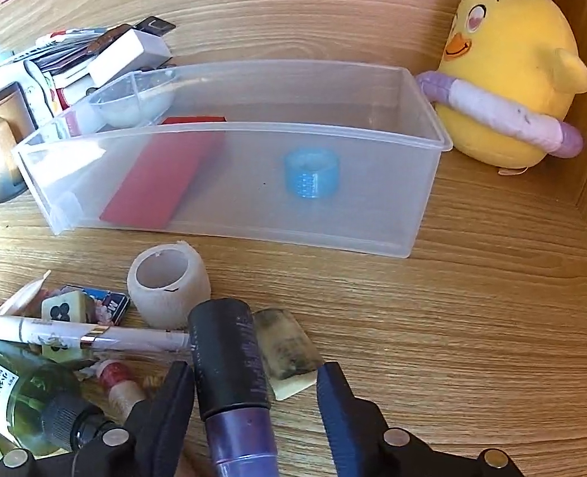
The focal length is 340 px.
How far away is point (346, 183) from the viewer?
16.4 cm

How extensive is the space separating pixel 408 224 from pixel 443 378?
0.257 feet

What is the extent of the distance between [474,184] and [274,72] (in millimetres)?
189

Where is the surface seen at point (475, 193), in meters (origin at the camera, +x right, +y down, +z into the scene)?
(0.145, -0.039, 0.246)

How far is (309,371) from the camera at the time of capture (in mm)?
129

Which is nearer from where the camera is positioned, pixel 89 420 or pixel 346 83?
pixel 89 420

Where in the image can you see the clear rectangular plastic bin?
(237, 184)

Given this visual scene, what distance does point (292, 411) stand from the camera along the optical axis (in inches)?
4.91

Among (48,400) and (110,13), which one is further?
(110,13)

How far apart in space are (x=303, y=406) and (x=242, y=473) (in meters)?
0.045

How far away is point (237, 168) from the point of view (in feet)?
0.552

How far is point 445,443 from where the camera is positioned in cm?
11.1

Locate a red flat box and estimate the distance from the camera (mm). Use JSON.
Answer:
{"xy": [158, 179], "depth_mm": 180}

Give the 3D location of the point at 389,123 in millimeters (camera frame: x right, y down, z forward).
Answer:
(86, -103, 287)

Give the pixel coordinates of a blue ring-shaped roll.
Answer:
(311, 173)

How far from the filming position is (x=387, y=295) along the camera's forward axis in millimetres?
170

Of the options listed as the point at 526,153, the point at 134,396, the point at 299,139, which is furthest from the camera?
the point at 526,153

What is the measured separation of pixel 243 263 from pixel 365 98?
0.185 metres

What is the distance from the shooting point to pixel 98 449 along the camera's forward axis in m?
0.057

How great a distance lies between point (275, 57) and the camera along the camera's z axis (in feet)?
1.192
